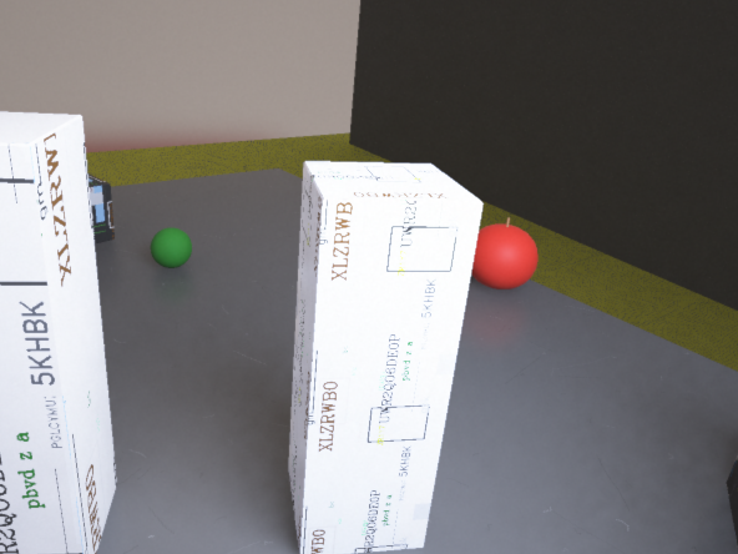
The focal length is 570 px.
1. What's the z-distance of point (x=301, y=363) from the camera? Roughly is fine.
Around 29 centimeters
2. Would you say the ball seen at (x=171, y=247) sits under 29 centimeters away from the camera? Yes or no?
No
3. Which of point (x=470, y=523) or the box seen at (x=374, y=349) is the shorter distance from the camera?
The box seen at (x=374, y=349)
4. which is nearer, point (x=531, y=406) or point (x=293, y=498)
Point (x=293, y=498)
